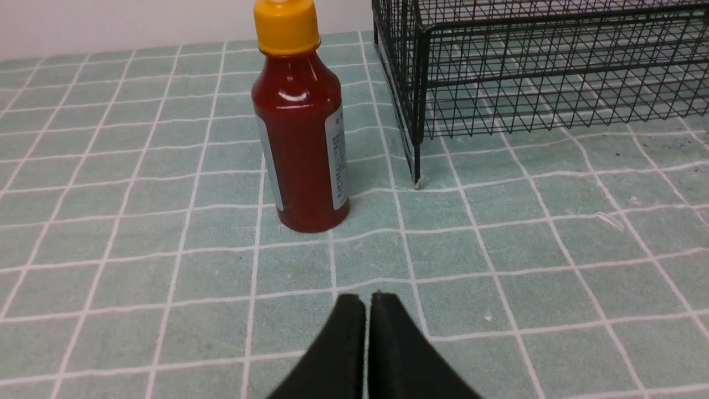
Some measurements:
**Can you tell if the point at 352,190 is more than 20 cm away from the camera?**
yes

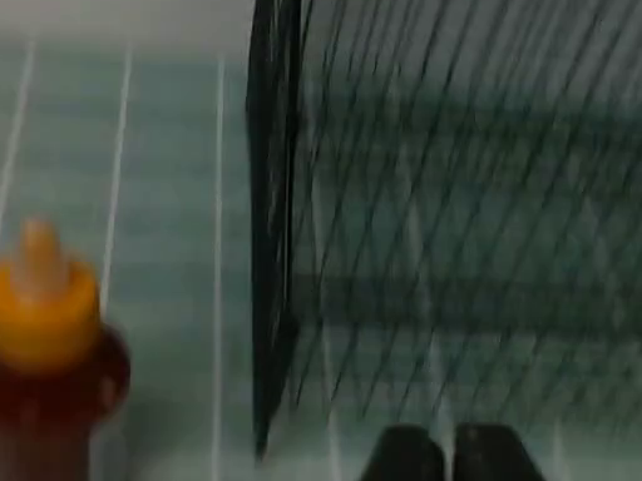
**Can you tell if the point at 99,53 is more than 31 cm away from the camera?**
yes

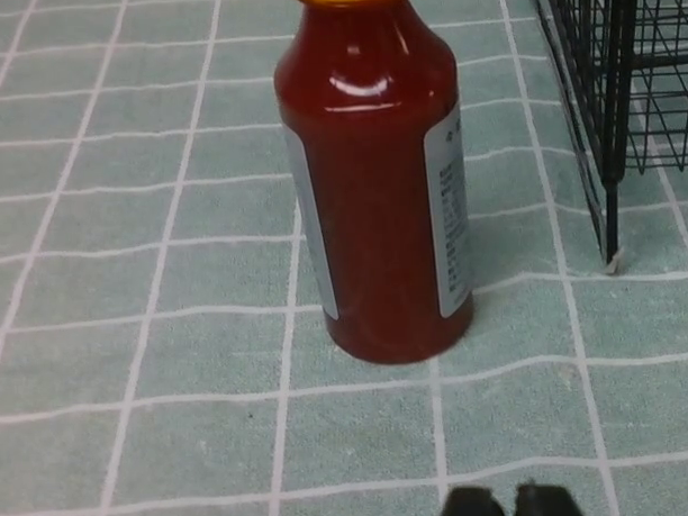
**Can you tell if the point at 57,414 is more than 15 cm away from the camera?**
yes

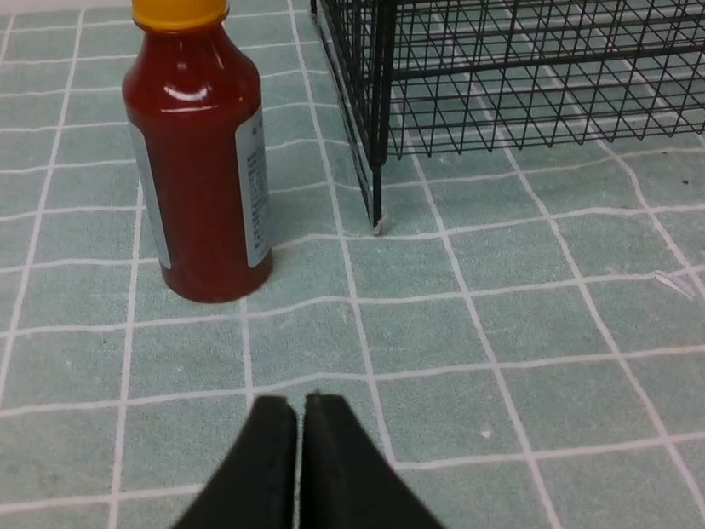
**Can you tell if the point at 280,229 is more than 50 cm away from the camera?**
no

